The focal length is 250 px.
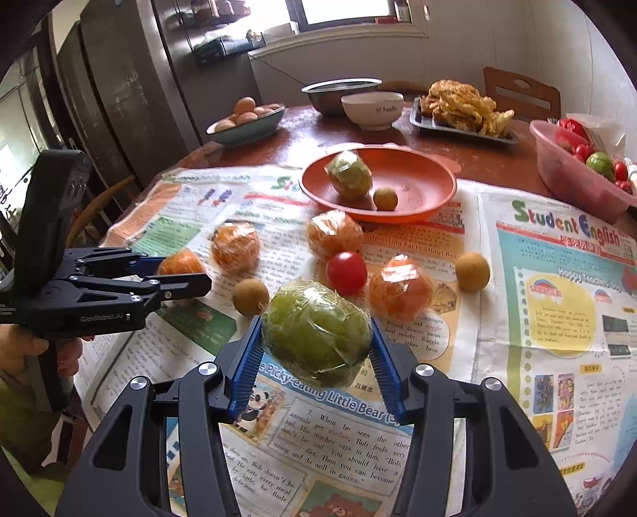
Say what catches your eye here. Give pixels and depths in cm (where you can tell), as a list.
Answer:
- orange bowl [418,175]: 23.5 cm
- plastic-wrapped green fruit [317,332]: 8.9 cm
- wrapped orange [179,263]: 16.8 cm
- newspaper [538,298]

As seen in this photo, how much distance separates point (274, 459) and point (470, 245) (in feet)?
0.677

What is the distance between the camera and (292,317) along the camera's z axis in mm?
95

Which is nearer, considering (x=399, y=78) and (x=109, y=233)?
(x=109, y=233)

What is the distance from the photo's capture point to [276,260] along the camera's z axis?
0.665 ft

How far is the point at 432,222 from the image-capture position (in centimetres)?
19.8

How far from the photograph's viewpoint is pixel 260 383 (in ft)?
0.441

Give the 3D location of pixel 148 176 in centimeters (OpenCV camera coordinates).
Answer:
(-79.3, -41.0, 90.7)

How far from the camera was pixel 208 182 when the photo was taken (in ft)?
1.131

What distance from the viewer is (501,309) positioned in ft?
0.432

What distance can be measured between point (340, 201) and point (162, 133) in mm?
886

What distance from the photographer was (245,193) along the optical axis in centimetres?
28.9

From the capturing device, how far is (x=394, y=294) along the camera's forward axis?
0.123m

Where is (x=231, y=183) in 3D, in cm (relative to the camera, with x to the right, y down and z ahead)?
(-11.9, -11.3, 32.1)

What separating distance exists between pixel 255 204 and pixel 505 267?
257mm

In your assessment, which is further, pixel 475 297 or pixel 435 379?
pixel 475 297

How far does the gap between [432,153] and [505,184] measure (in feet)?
0.373

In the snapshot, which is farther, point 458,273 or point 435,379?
point 458,273
